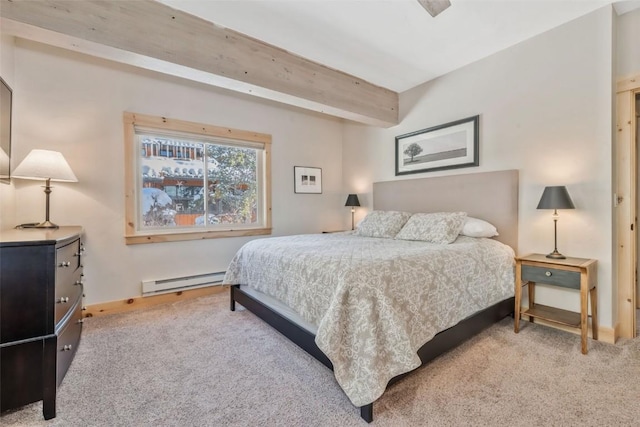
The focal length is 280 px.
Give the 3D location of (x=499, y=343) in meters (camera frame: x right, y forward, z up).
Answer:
(1.42, 2.20, -1.03)

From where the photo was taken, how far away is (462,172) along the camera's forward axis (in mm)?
3256

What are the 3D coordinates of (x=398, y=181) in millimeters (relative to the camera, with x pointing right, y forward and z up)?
(1096, 3877, 447)

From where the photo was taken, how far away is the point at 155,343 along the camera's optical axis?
2.24m

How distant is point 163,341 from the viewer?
227 centimetres

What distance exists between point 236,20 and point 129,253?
2556 mm

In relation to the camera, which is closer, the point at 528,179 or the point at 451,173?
the point at 528,179

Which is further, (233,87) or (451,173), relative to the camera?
(451,173)

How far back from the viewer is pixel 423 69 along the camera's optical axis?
325 centimetres

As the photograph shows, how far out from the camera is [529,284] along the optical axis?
2674mm

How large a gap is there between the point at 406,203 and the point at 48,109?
3971mm

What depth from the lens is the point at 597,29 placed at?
2.29 metres

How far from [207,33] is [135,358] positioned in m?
2.60

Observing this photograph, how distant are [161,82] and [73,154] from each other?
3.89 ft

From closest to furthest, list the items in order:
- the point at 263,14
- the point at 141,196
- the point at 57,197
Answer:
the point at 263,14 < the point at 57,197 < the point at 141,196

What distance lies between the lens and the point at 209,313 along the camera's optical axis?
2.87m

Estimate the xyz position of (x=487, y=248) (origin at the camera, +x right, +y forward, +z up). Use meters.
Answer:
(1.48, 2.45, -0.31)

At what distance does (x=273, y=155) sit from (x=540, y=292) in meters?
3.48

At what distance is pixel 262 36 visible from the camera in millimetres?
2521

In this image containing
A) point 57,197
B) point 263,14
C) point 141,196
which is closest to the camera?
point 263,14

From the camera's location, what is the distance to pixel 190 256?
3.37 meters

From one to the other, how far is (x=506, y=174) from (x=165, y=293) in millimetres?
3905
